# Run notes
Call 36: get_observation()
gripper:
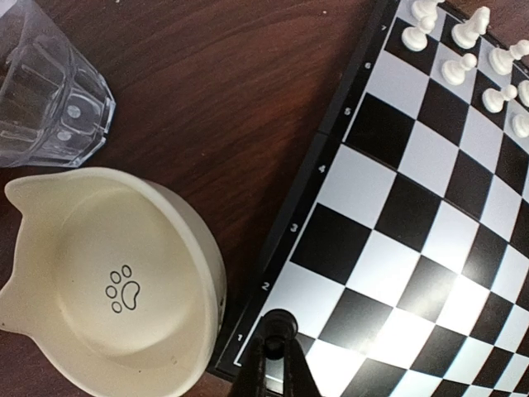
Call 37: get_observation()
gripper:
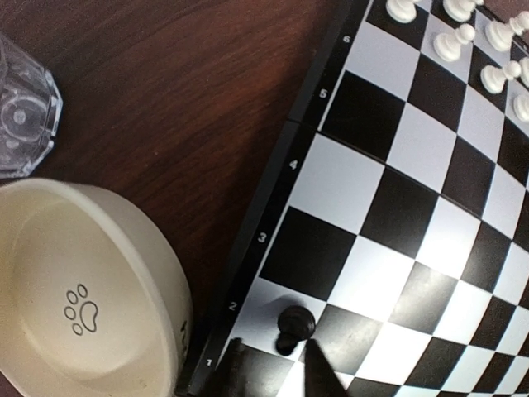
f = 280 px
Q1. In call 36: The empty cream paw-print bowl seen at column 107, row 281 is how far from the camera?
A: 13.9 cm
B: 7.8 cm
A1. A

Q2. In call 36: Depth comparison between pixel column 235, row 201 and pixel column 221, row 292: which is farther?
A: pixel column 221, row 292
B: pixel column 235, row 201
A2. B

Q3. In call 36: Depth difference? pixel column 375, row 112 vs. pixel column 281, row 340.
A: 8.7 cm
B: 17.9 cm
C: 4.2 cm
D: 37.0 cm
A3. C

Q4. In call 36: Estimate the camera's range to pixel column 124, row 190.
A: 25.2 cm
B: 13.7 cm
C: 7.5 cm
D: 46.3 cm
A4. B

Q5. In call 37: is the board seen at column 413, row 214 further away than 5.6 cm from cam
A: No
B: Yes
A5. B

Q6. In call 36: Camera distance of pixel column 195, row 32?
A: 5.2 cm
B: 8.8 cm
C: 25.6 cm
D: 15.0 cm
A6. D

